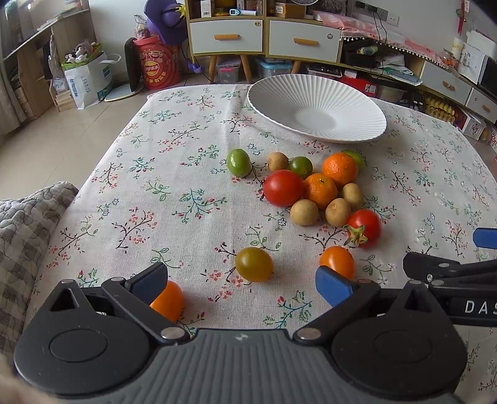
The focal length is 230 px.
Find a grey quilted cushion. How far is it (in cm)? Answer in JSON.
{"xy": [43, 211], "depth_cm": 21.1}
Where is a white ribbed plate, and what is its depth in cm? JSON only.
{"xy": [321, 108], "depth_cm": 33.7}
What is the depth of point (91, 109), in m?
1.125
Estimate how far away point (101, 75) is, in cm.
106.0
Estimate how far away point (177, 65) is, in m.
1.115
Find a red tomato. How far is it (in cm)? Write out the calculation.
Location: (283, 187)
Edges: (269, 202), (297, 174)
Size in pixels = √((297 − 269)² + (202 − 174)²) = 40 px
Physical size ≈ 3.8 cm
Depth = focal length × physical size ÷ size in pixels = 230 × 3.8 ÷ 40 = 21.9 cm
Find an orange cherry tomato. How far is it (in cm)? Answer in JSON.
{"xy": [337, 258], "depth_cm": 17.2}
